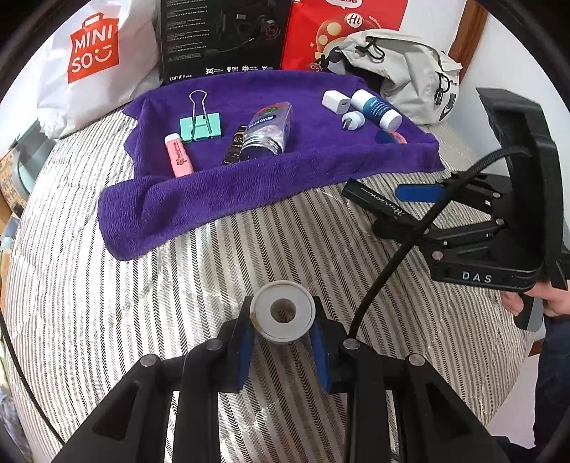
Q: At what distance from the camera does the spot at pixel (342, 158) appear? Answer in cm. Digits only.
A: 16.4
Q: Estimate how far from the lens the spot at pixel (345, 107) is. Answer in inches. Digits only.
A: 9.8
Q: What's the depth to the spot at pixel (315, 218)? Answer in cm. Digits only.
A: 16.7
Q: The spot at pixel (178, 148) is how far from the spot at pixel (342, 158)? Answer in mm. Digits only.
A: 143
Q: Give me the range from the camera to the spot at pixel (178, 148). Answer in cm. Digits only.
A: 16.6
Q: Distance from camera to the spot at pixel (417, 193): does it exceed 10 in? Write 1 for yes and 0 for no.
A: 0
